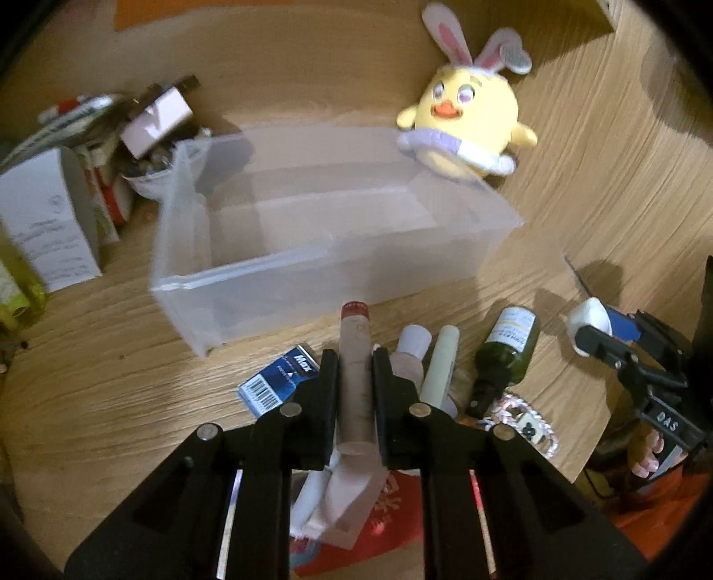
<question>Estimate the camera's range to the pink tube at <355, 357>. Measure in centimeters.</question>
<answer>Roughly 11.3 centimeters.</answer>
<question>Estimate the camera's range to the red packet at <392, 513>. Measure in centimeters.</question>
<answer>Roughly 10.9 centimeters.</answer>
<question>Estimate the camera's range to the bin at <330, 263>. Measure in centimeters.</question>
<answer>Roughly 14.0 centimeters.</answer>
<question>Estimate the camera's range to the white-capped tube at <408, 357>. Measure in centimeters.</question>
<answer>Roughly 16.2 centimeters.</answer>
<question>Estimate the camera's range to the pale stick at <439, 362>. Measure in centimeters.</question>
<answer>Roughly 16.0 centimeters.</answer>
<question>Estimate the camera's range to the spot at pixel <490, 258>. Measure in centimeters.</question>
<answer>Roughly 27.2 centimeters.</answer>
